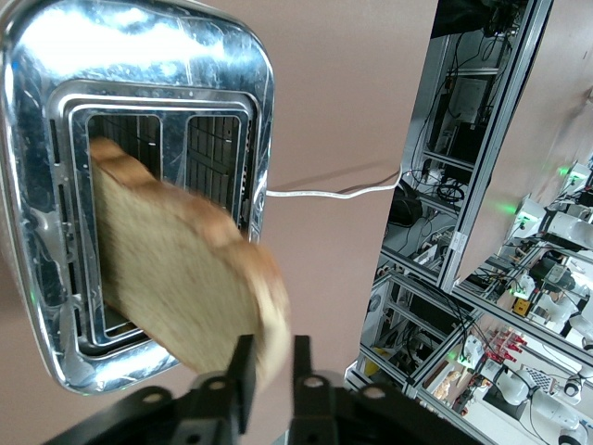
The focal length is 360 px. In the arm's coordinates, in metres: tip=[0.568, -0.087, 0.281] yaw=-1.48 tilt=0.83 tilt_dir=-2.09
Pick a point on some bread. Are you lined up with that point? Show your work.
Bread: pixel (176, 278)
Where the gripper would land if lowered straight down: (264, 344)
Gap right in the picture ≈ -0.015 m
Gap up in the picture ≈ 0.014 m
Picture right, in the arm's axes = (cos(yaw), sin(yaw)) = (cos(-1.48), sin(-1.48)) = (0.091, -0.996)
Picture up, in the arm's axes = (-sin(yaw), cos(yaw)) = (0.996, 0.091)
Move = gap right · picture right + gap up · picture up = -0.015 · (0.091, -0.996) + 0.014 · (0.996, 0.091) = (0.013, 0.016) m
Target = tip + move = (0.568, -0.087) + (0.013, 0.016) = (0.581, -0.071) m
Distance to move = √(0.013² + 0.016²) = 0.021 m
Lined up (within 0.02 m)? 0.021 ≥ 0.02, so no
